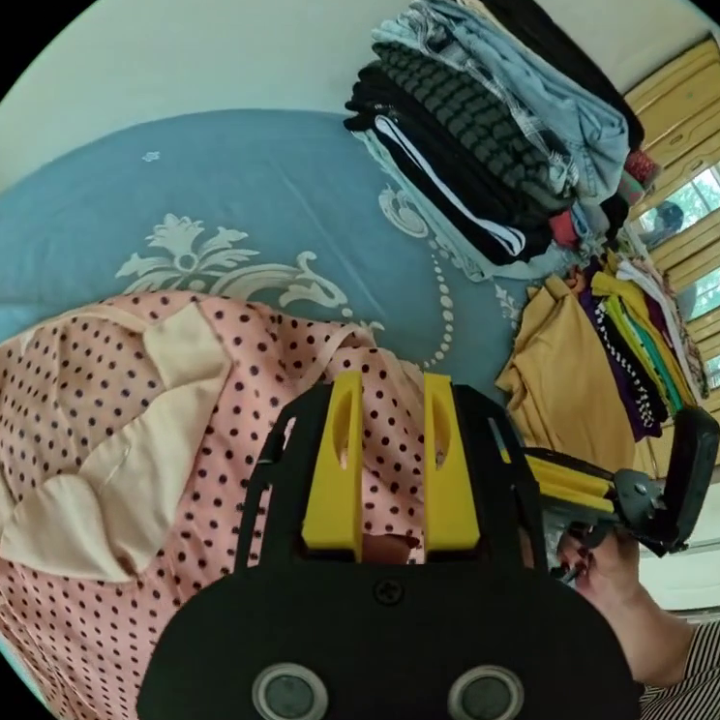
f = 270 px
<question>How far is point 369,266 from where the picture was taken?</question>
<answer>33.6 centimetres</answer>
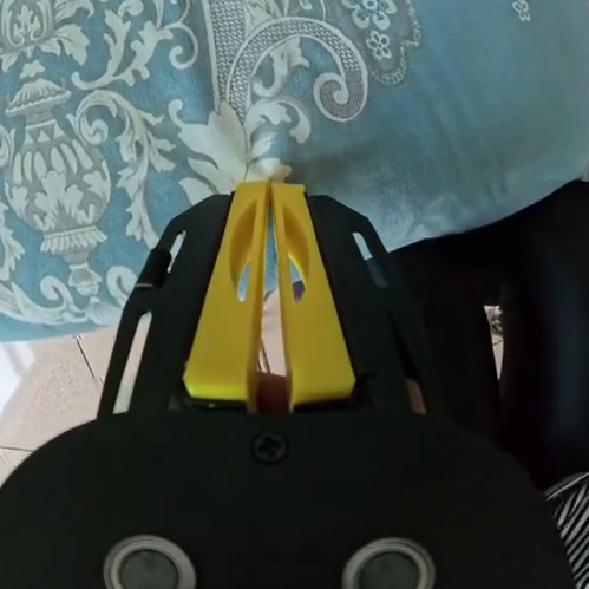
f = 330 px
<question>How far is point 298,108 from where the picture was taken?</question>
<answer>18.9 centimetres</answer>
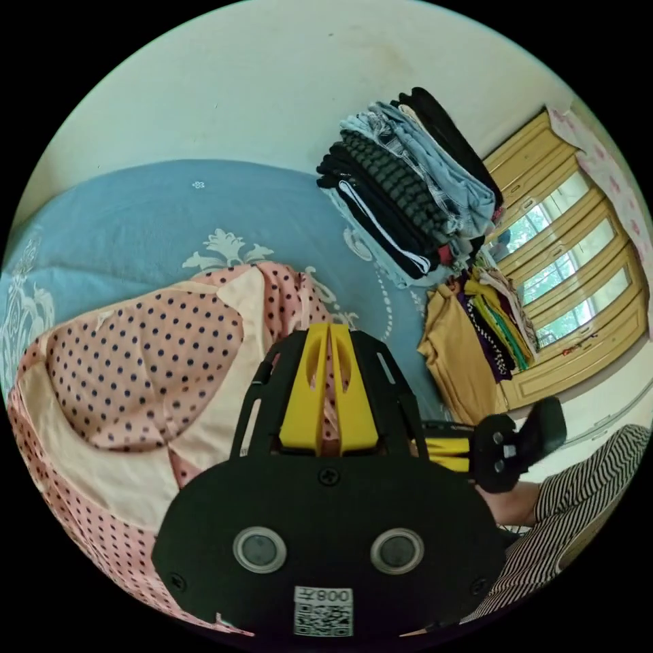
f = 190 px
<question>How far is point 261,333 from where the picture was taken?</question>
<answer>19.8 centimetres</answer>
